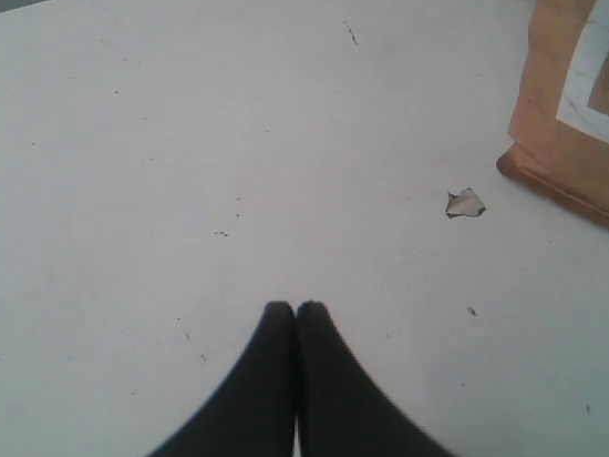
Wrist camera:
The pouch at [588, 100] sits 24.7 cm from the camera.
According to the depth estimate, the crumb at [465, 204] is 31.6 cm from the camera.
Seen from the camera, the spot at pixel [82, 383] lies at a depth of 28.0 cm.
